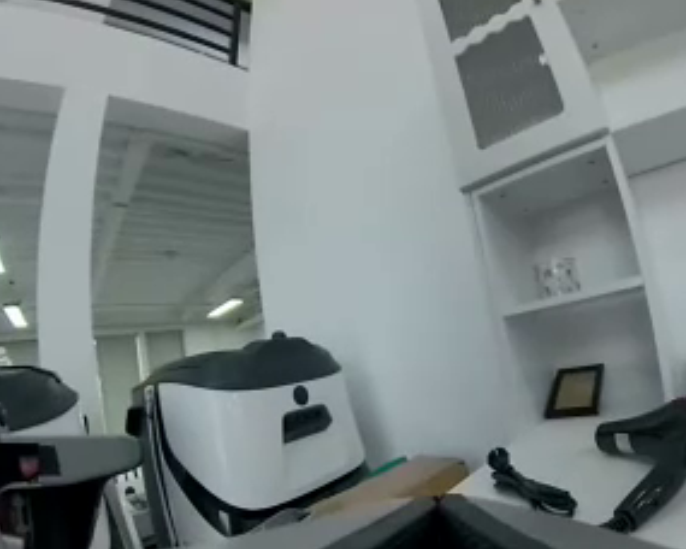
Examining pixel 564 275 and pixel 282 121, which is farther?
pixel 282 121

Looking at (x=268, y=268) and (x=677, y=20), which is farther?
(x=268, y=268)

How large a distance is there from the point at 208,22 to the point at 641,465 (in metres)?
3.199

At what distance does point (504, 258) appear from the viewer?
686 mm

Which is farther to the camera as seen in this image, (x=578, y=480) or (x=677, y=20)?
(x=677, y=20)

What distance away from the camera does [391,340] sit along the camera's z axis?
1.151 meters

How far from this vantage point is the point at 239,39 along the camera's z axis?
8.208ft

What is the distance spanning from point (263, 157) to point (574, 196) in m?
1.593

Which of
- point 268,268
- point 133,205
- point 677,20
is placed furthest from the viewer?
point 133,205

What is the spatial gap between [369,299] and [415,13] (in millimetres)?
1040

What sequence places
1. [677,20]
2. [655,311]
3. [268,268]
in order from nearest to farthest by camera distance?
[655,311] → [677,20] → [268,268]

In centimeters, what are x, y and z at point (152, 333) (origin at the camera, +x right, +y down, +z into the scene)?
(-321.9, 91.3, 602.5)

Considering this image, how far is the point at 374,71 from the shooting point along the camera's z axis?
1303mm

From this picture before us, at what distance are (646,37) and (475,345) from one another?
900 mm

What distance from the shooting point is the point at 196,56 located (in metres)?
2.045

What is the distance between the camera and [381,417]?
3.833 feet

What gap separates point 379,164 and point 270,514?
1.095 m

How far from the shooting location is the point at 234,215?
11.565 feet

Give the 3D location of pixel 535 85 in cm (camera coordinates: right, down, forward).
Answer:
(33.6, -36.4, 58.2)

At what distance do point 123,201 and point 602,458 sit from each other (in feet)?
10.811

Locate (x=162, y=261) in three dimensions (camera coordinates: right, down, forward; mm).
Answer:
(-2091, -179, 4228)

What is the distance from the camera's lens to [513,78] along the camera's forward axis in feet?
2.026

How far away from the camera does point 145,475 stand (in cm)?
100.8
